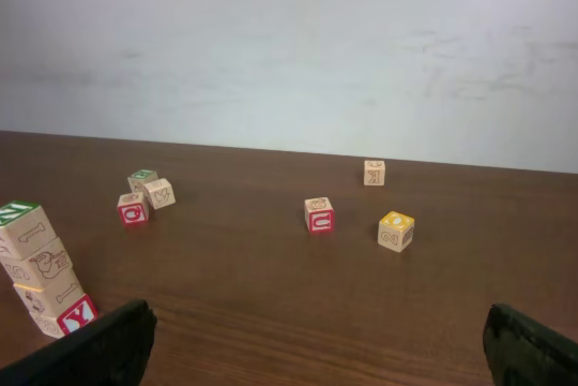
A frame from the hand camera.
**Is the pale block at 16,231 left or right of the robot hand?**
Confirmed: left.

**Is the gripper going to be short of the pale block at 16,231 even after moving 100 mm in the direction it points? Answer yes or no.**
Yes

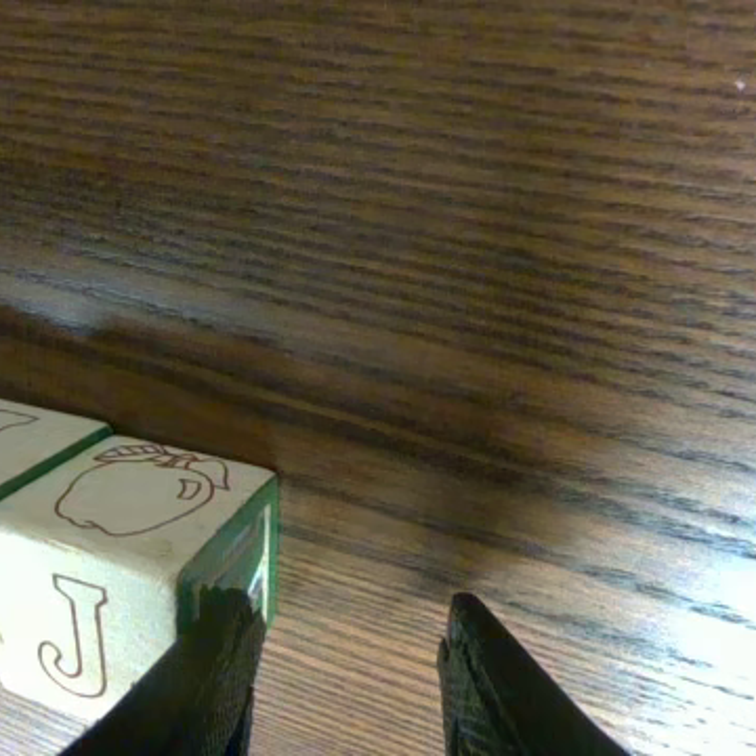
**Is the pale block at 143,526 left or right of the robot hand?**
Confirmed: left.

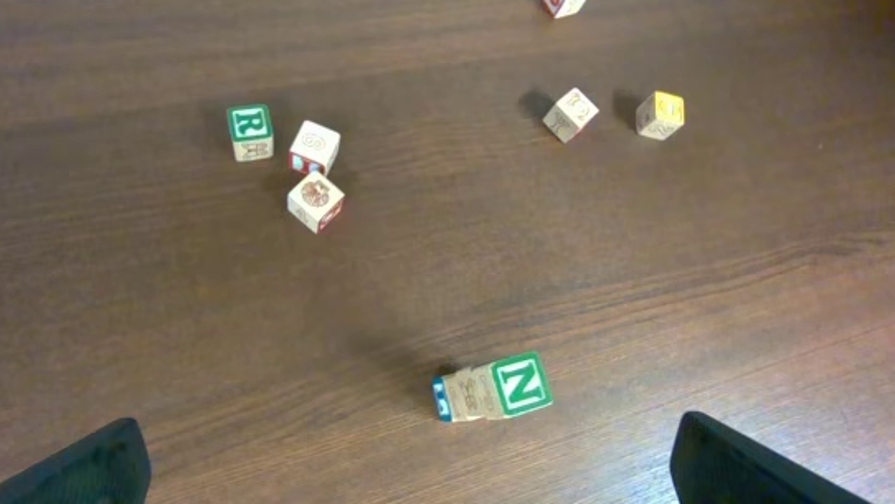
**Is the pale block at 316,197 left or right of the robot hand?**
Confirmed: left.

